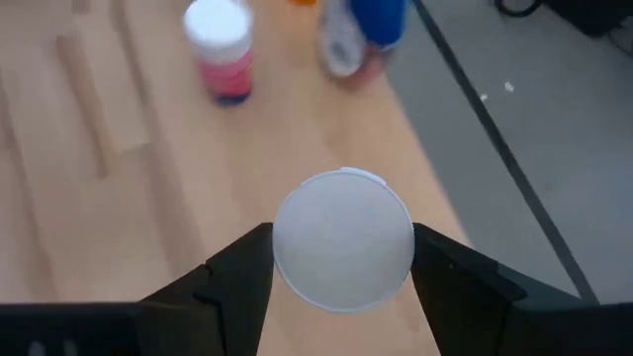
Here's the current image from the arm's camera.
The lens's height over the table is 0.243 metres.
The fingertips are 0.136 metres off the table.
